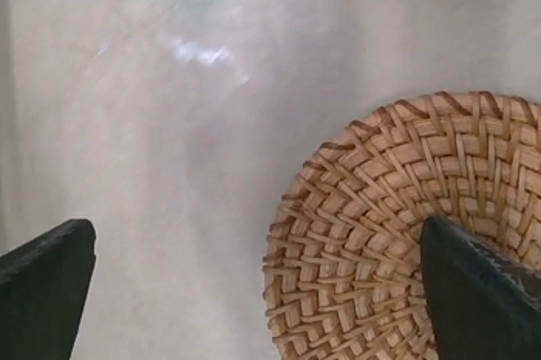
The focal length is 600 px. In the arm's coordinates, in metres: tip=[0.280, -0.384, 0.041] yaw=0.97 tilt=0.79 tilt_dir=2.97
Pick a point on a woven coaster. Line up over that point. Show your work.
Woven coaster: at (517, 172)
Going straight down, the gripper lands at: (276, 219)
Gap right in the image ≈ 0.059 m
Gap up in the image ≈ 0.016 m
Image right, in the arm's axes = (cos(yaw), sin(yaw)) = (cos(0.97), sin(0.97)) = (0.565, 0.825)
Image up, in the arm's axes = (-sin(yaw), cos(yaw)) = (-0.825, 0.565)
Move = gap right × image right + gap up × image up = 0.059 × (0.565, 0.825) + 0.016 × (-0.825, 0.565) = (0.020, 0.058) m
Goal = tip + move = (0.280, -0.384) + (0.020, 0.058) = (0.300, -0.326) m
Distance to move = √(0.020² + 0.058²) = 0.061 m
Lined up before moving (within 0.02 m)? 0.061 ≥ 0.02, so no
